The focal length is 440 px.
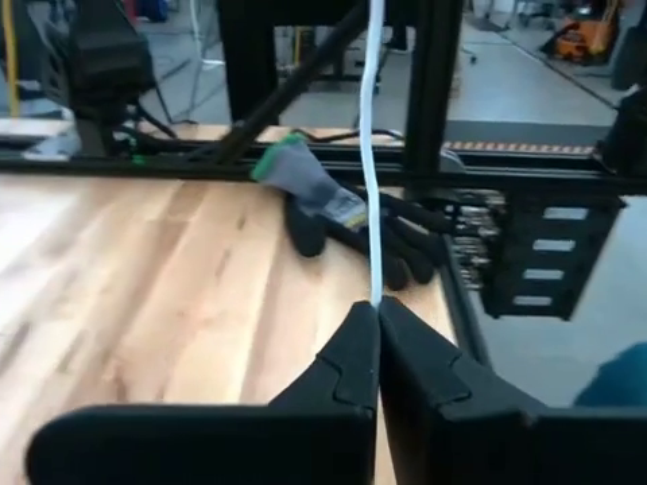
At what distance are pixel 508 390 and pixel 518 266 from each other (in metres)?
0.509

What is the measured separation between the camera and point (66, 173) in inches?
19.75

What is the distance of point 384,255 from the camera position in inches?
14.17

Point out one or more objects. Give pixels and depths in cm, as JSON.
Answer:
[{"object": "dark work glove", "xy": [347, 222], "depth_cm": 40.6}]

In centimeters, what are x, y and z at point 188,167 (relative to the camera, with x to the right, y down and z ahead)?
(-15.1, -8.4, 49.3)

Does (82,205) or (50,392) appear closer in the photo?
(50,392)

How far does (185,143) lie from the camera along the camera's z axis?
53.6 cm

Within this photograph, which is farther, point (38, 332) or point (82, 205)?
point (82, 205)

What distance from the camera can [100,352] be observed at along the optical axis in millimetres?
289

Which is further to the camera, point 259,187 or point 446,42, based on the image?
point 259,187

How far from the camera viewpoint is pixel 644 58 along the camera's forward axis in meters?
3.183

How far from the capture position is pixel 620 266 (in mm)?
1553

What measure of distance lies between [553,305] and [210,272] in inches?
17.15

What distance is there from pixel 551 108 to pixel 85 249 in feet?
10.690

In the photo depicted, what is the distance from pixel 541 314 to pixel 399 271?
12.49 inches

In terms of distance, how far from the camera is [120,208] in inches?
17.56

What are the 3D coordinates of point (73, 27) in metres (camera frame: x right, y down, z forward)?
(-0.234, -0.202, 0.414)

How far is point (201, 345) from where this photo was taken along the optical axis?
0.295 metres
